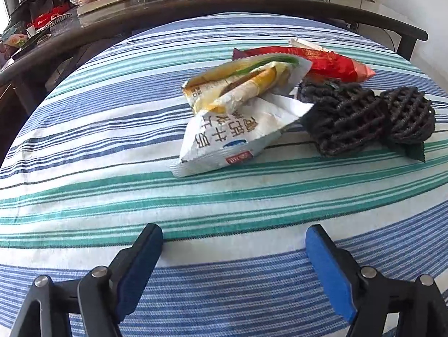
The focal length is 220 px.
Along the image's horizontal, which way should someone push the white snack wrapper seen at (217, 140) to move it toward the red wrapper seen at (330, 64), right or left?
Right
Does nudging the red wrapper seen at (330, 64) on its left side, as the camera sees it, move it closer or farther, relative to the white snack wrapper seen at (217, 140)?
Farther
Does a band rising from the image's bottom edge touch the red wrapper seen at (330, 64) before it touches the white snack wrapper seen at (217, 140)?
No
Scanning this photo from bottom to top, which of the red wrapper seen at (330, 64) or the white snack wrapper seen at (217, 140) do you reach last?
The red wrapper
